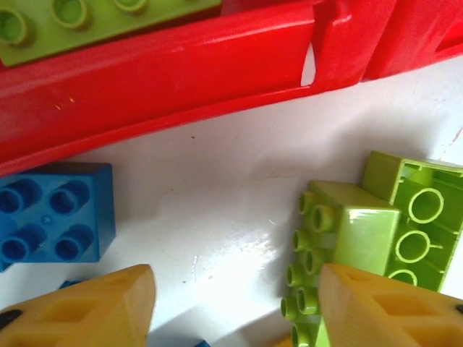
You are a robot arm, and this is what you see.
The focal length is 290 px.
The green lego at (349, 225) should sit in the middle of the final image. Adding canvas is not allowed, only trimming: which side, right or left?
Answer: left
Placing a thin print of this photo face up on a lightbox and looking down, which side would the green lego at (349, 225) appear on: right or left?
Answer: right
